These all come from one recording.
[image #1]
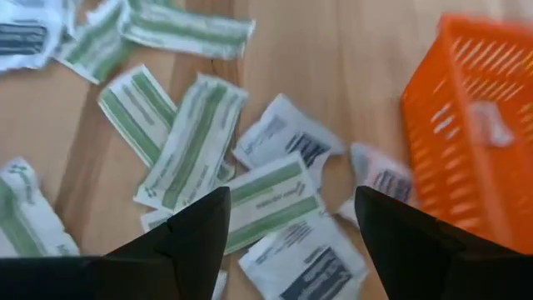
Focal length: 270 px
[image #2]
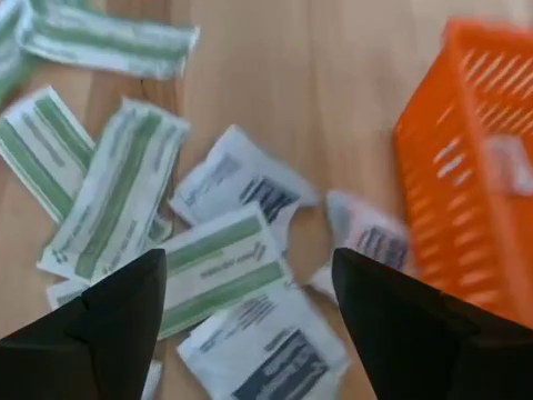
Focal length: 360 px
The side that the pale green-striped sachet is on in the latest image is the left.
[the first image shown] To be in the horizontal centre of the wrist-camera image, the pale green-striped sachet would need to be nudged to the right.
